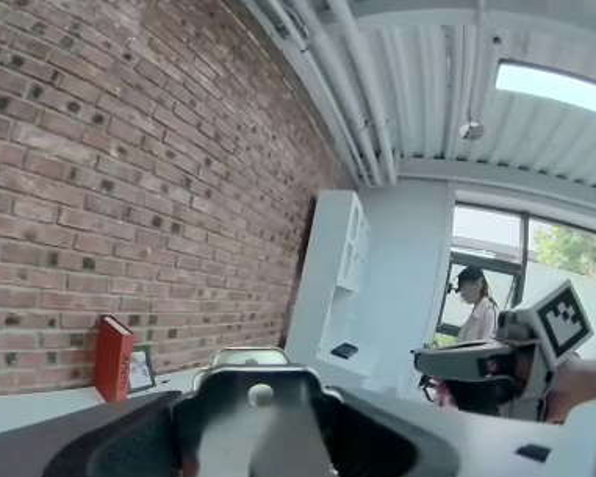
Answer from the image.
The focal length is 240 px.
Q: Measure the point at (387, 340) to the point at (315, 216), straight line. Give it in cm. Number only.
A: 167
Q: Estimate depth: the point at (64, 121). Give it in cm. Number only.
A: 42
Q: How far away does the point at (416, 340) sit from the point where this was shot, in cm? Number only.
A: 231
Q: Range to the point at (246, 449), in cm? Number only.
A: 6
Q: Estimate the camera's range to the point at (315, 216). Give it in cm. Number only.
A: 168
